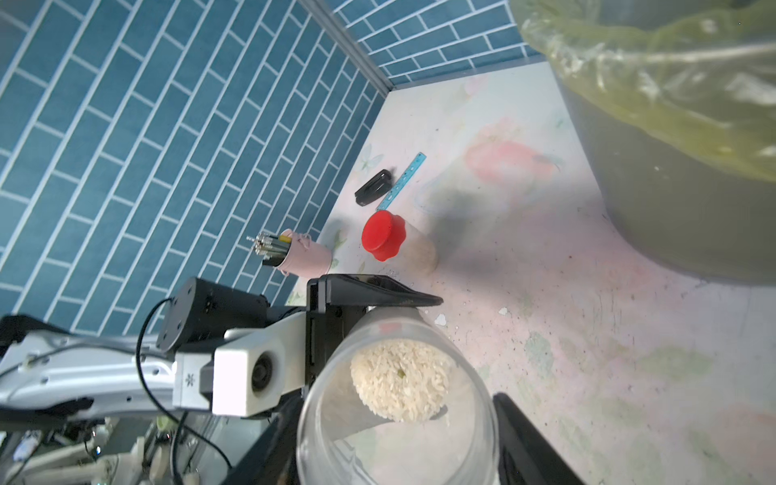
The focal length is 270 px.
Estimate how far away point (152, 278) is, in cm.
63.6
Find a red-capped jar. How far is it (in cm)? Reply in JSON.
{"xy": [397, 245], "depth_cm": 40.8}
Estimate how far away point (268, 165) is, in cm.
71.5
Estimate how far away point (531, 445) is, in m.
0.070
